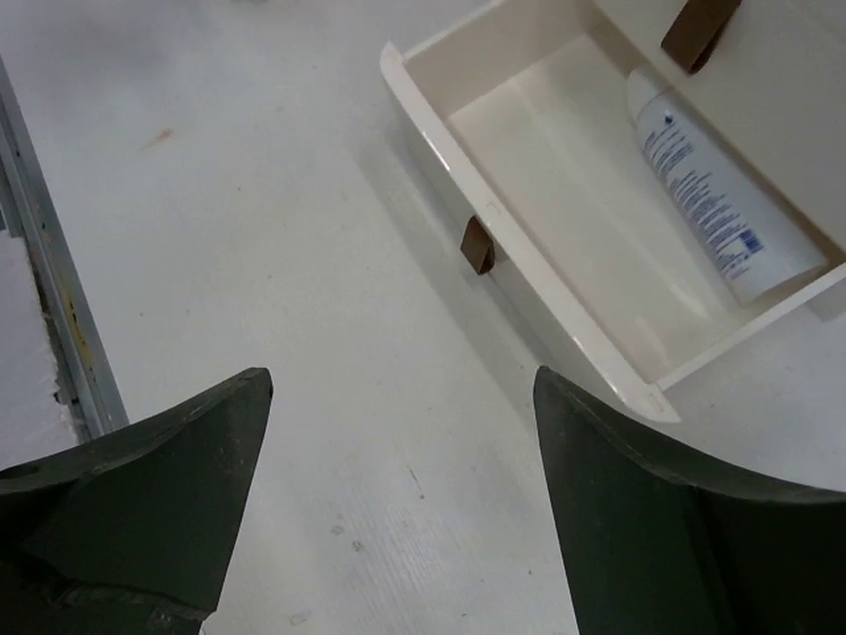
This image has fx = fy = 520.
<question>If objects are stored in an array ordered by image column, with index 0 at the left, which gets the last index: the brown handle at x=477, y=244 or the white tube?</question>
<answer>The white tube</answer>
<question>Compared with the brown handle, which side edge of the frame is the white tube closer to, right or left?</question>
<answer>Right</answer>
